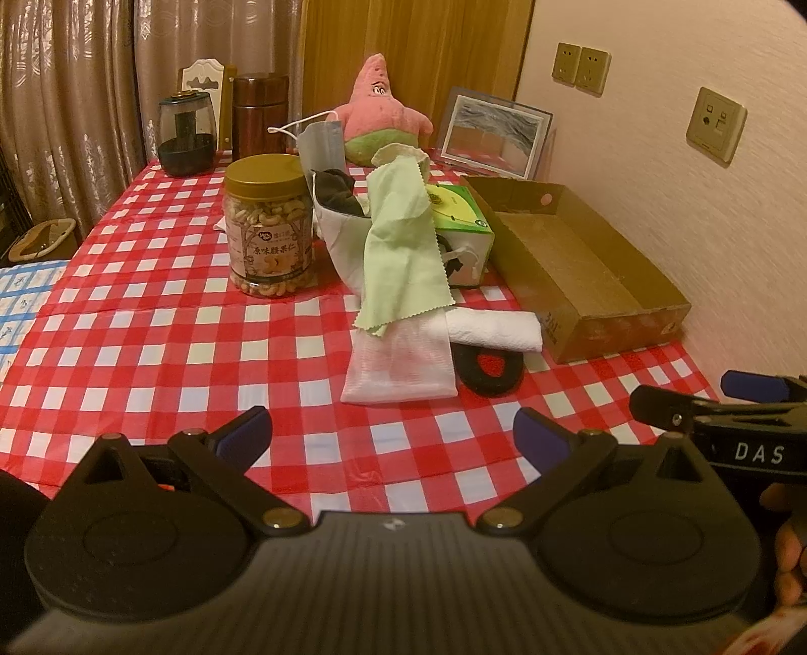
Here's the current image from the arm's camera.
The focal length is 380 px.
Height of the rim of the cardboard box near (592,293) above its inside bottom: 0.07 metres
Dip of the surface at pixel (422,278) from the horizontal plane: 33°
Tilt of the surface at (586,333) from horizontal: 90°
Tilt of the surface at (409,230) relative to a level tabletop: 75°
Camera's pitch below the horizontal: 44°
